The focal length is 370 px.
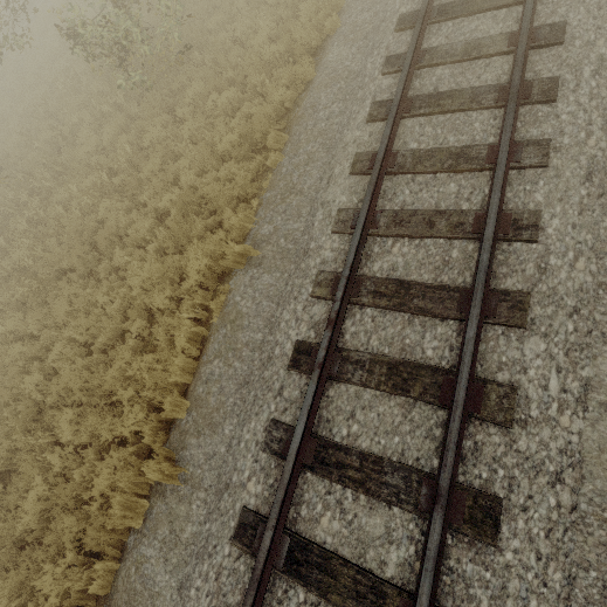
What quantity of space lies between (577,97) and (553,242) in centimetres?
212

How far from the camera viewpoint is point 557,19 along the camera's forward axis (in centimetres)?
552

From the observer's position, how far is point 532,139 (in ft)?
15.9

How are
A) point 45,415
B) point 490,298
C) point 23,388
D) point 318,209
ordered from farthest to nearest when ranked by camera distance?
point 23,388, point 45,415, point 318,209, point 490,298

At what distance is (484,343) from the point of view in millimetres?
4161

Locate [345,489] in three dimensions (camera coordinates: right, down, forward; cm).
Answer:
(44, 199, 407)

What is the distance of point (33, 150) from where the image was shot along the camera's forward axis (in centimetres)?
1173

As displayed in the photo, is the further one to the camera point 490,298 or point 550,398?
point 490,298

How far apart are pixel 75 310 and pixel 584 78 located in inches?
376

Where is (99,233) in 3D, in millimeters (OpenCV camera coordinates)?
(-4922, -1695, 8686)

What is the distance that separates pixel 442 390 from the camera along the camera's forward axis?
407cm

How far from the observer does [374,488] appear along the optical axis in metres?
3.93

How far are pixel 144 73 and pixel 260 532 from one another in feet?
43.1

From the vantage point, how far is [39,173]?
10.3m

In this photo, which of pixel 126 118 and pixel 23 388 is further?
pixel 126 118

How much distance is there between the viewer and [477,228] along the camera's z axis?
4.64m

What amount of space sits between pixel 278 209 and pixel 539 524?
5156 millimetres

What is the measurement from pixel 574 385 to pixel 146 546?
17.5ft

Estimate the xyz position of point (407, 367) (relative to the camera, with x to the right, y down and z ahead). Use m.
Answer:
(1.15, 0.72, 4.29)

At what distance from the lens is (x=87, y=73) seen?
1201 centimetres

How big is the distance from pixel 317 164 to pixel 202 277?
2788 mm

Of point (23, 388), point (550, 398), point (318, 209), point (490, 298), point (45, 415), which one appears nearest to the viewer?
point (550, 398)
